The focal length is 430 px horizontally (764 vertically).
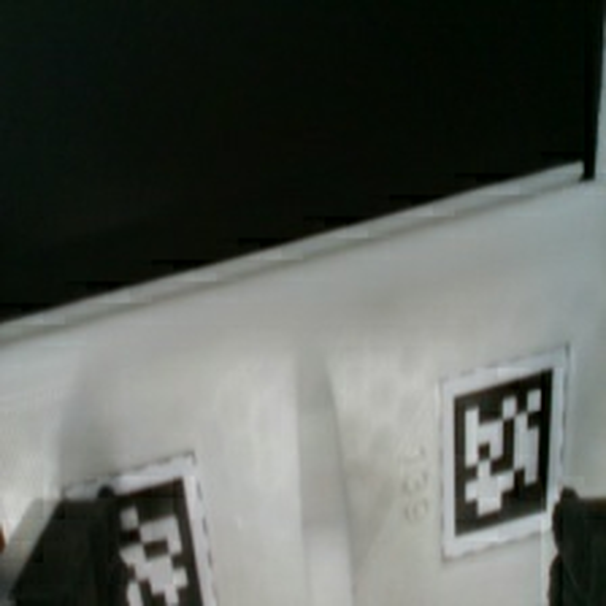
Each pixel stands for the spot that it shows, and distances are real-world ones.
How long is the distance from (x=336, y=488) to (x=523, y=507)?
0.154 feet

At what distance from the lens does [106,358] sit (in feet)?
0.257

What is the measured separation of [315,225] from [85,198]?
0.148ft

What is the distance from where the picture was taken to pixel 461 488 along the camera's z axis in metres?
0.088

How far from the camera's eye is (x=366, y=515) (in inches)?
3.47

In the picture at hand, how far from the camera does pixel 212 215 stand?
3.39 inches

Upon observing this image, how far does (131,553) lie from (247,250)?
0.137ft

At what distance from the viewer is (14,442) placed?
8.0 centimetres

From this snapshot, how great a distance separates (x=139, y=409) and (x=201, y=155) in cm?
3.0

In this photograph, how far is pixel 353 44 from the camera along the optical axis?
8.1 centimetres

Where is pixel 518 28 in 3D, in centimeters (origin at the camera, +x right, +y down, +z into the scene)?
(4.0, -2.9, 8.2)

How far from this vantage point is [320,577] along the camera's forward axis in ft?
0.224

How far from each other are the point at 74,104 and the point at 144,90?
0.043 ft

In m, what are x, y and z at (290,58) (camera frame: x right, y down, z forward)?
(-0.003, -0.025, 0.081)

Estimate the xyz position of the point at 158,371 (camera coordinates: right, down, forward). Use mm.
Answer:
(-28, 8, 79)

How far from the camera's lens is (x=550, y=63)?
84 millimetres

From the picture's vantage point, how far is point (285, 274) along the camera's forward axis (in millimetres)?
78

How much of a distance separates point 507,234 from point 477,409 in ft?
0.067
